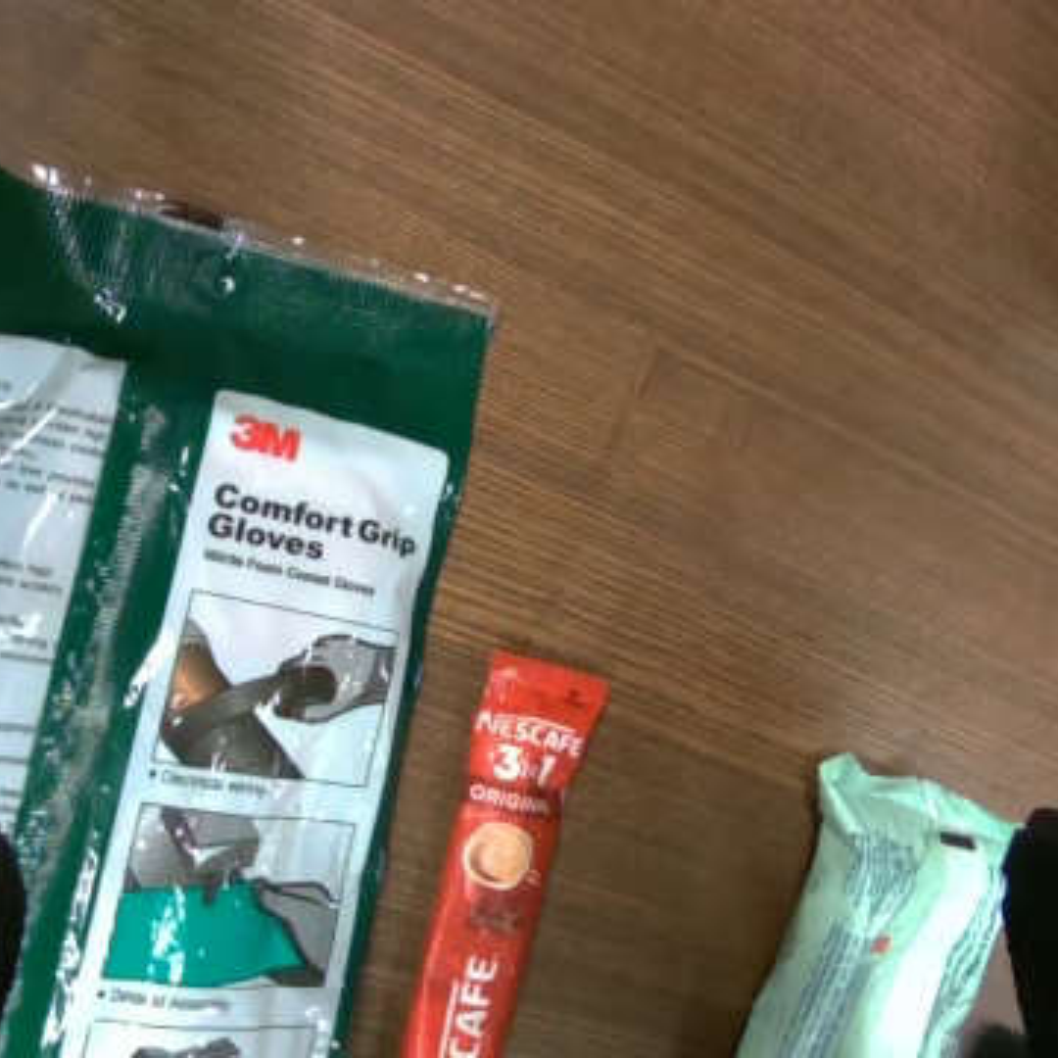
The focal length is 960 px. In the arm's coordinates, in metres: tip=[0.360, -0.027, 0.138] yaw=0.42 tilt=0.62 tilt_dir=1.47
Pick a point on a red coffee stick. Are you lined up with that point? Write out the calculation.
Red coffee stick: pixel (533, 724)
Going straight down, the gripper lands at: (320, 716)
Error right in the picture ≈ 0.055 m
Error up in the picture ≈ -0.005 m
Picture right, in the arm's axes = (cos(yaw), sin(yaw)) = (cos(0.42), sin(0.42)) = (0.913, 0.408)
Picture up, in the arm's axes = (-sin(yaw), cos(yaw)) = (-0.408, 0.913)
Move = error right · picture right + error up · picture up = 0.055 · (0.913, 0.408) + (-0.005) · (-0.408, 0.913) = (0.052, 0.018) m
New position = tip + move = (0.360, -0.027) + (0.052, 0.018) = (0.412, -0.009) m
Distance to move = √(0.052² + 0.018²) = 0.055 m
Lined up (within 0.02 m)? 0.055 ≥ 0.02, so no
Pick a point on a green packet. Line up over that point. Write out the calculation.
Green packet: pixel (142, 474)
Going straight down, the gripper lands at: (320, 716)
Error right in the picture ≈ -0.040 m
Error up in the picture ≈ 0.054 m
Picture right, in the arm's axes = (cos(yaw), sin(yaw)) = (cos(0.42), sin(0.42)) = (0.913, 0.408)
Picture up, in the arm's axes = (-sin(yaw), cos(yaw)) = (-0.408, 0.913)
Move = error right · picture right + error up · picture up = -0.040 · (0.913, 0.408) + 0.054 · (-0.408, 0.913) = (-0.059, 0.033) m
New position = tip + move = (0.360, -0.027) + (-0.059, 0.033) = (0.301, 0.006) m
Distance to move = √((-0.059)² + 0.033²) = 0.068 m
Already lined up (within 0.02 m)? 0.068 ≥ 0.02, so no
